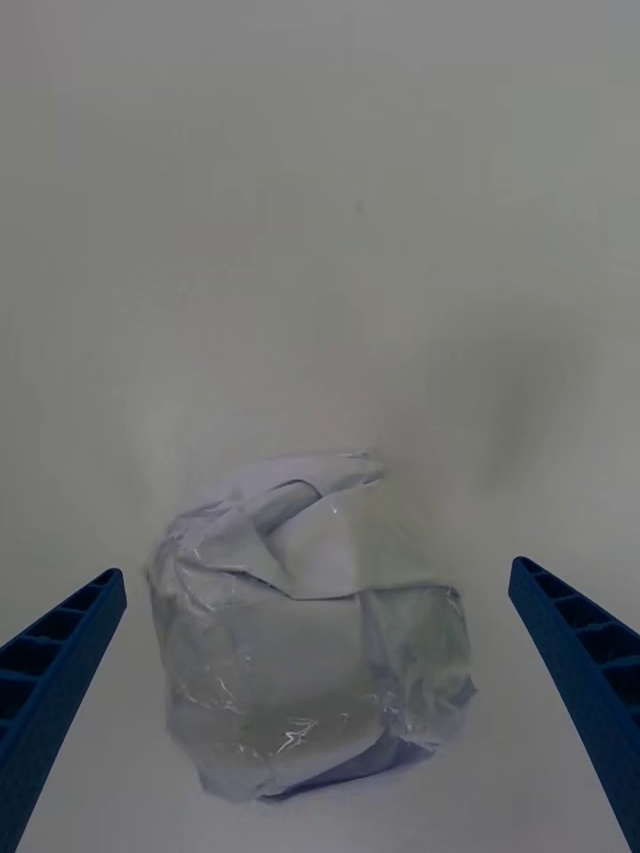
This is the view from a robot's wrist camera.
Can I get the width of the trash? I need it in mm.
59 millimeters
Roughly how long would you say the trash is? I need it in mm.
86 millimeters
